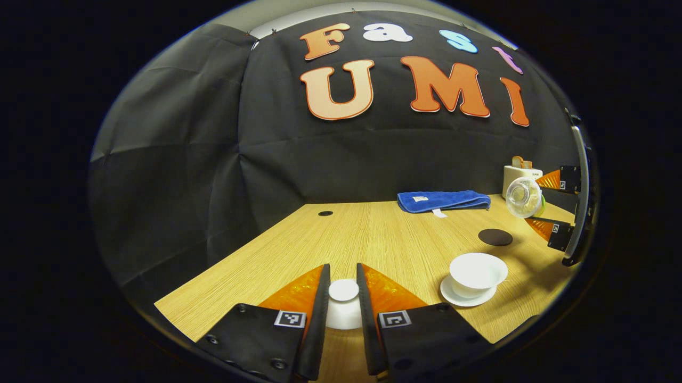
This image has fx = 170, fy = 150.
Along the viewing direction, how far away is the lid at (343, 290)?
Answer:
Roughly 103 millimeters.
Who is nearer to the camera, pixel (410, 209) or pixel (457, 235)?
Answer:
Pixel (457, 235).
Pixel (408, 274) — depth?
Answer:
Roughly 247 millimeters.
